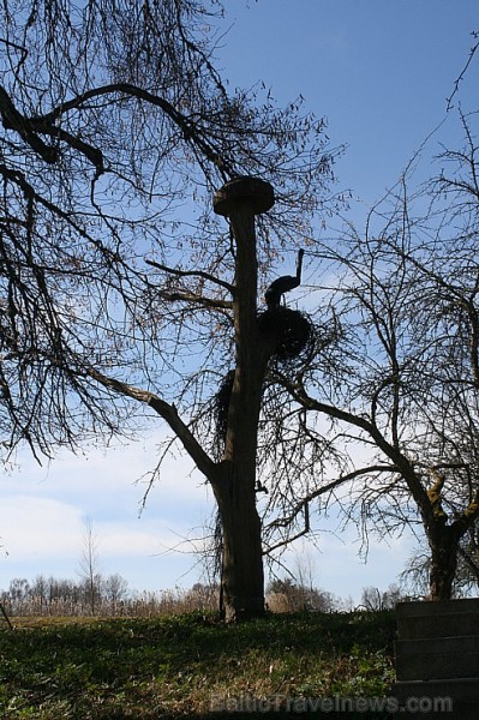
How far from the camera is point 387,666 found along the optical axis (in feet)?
22.4

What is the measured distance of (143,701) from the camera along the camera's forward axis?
22.6 feet

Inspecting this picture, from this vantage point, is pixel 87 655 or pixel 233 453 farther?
pixel 233 453

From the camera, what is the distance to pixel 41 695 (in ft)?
24.2

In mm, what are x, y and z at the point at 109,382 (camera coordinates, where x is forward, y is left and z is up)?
(9617, 1357, -232)

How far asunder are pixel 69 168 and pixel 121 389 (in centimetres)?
359

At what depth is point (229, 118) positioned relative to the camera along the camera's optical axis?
931cm

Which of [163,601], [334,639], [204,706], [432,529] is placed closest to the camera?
[204,706]

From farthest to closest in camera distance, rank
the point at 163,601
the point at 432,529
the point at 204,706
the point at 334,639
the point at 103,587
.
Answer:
the point at 103,587
the point at 163,601
the point at 432,529
the point at 334,639
the point at 204,706

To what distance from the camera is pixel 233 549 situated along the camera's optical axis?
9.95 metres

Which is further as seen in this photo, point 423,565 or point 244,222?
point 423,565

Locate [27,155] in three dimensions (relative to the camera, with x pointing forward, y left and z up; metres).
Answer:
(7.23, 1.67, 1.61)

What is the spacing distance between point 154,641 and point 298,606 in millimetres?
3445

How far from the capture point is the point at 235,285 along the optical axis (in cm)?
1097

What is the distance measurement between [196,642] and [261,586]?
1567mm

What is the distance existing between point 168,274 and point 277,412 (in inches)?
86.3

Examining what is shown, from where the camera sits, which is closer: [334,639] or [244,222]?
[334,639]

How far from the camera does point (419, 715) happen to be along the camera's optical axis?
5.59 meters

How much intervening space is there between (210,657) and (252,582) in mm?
2065

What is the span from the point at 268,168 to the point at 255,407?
108 inches

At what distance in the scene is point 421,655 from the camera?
5820mm

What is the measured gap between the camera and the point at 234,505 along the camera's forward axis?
10.1 metres

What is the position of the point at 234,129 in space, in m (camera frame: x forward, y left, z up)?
(9.48, 0.05, 2.38)
